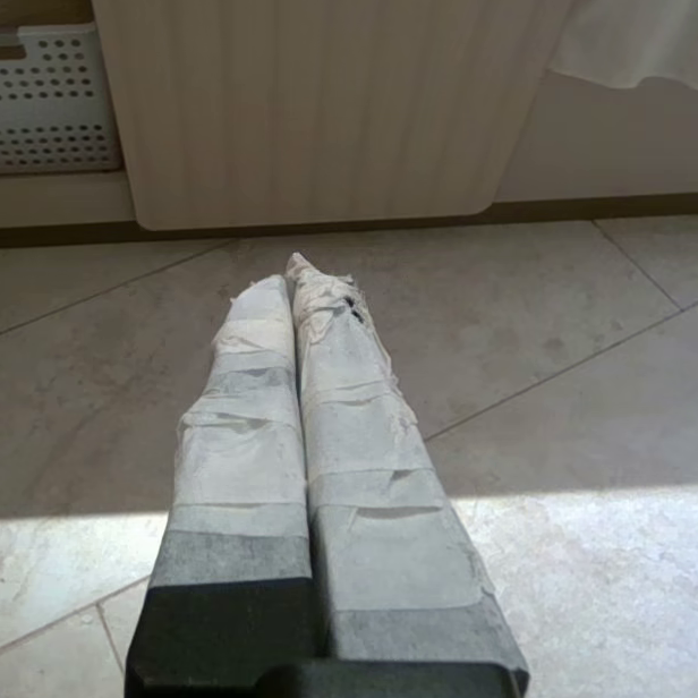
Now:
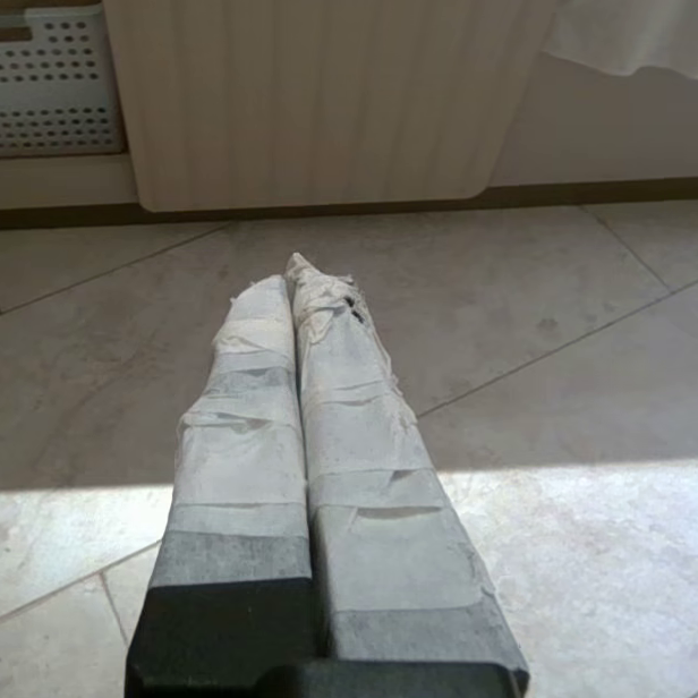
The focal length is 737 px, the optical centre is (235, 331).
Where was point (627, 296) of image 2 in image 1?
[635, 314]
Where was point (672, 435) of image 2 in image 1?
[682, 459]
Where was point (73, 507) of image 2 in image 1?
[69, 535]
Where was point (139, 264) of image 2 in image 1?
[137, 283]
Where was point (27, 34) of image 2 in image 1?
[21, 52]
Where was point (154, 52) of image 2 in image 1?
[150, 71]
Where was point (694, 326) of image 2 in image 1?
out of view
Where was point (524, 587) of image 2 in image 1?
[531, 618]
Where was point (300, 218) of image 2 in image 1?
[302, 235]
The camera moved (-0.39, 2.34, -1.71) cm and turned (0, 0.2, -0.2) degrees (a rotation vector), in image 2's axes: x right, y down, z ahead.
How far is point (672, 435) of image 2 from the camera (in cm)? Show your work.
In image 1: (682, 459)
Lens distortion: small
Without the rotation = (682, 459) rotated by (0, -0.2, 0.2) degrees = (678, 460)
Parallax in y = 460 − 435 = 25 px
Pixels from centre = 460 − 331 = 129 px
Depth = (focal length × move down − pixels from centre × move ahead) ÷ parallax = (737 × 2.34 − 129 × (-1.71)) ÷ 25 = (1724.58 − (-220.59)) ÷ 25 = 1945.17 ÷ 25 = 77.8 cm
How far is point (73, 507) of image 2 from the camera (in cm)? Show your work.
In image 1: (69, 535)
Lens distortion: small
Without the rotation = (69, 535) rotated by (0, -0.2, 0.2) degrees = (66, 535)
Parallax in y = 535 − 507 = 28 px
Pixels from centre = 535 − 331 = 204 px
Depth = (focal length × move down − pixels from centre × move ahead) ÷ parallax = (737 × 2.34 − 204 × (-1.71)) ÷ 28 = (1724.58 − (-348.84)) ÷ 28 = 2073.42 ÷ 28 = 74.1 cm
